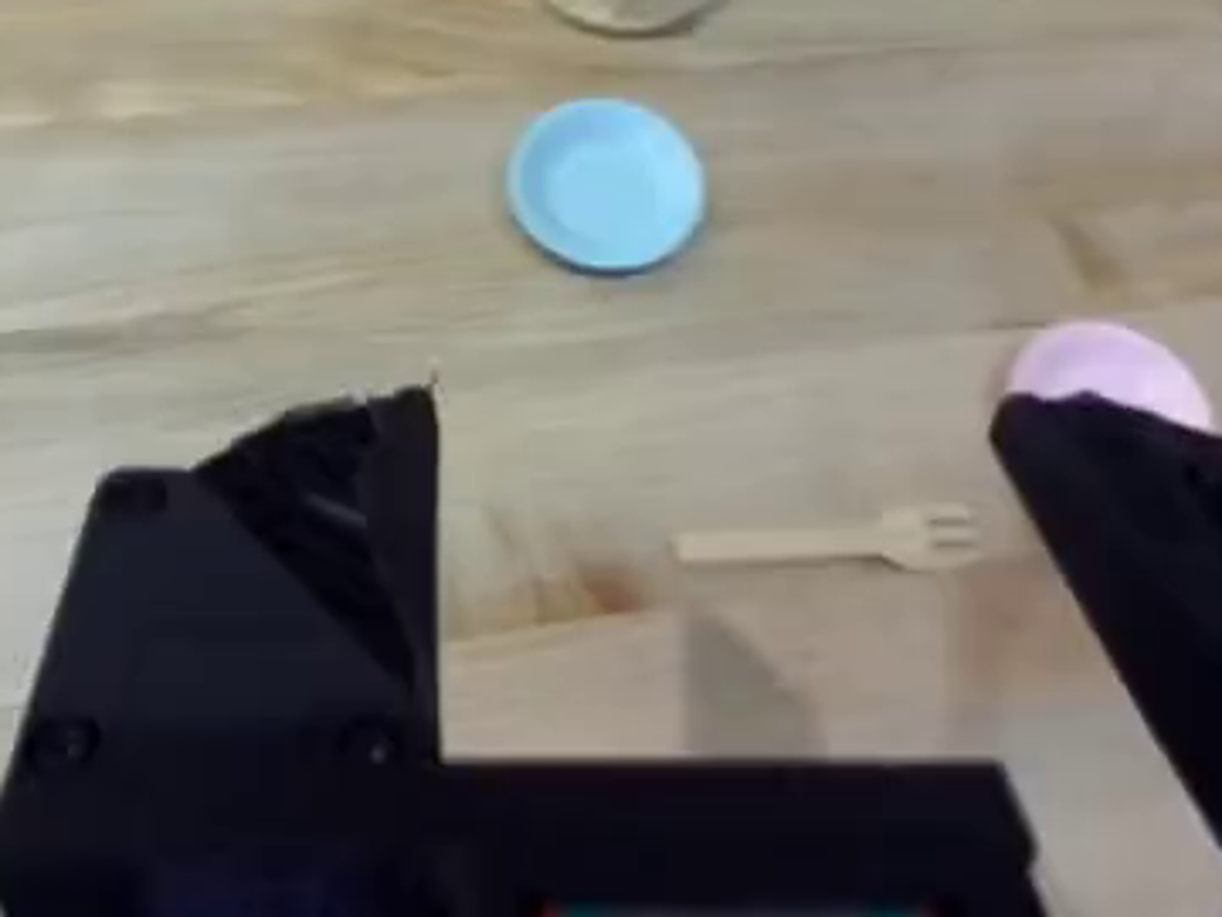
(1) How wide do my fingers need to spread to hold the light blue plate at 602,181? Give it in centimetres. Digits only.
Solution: 8.2
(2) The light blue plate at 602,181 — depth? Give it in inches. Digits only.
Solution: 20.0
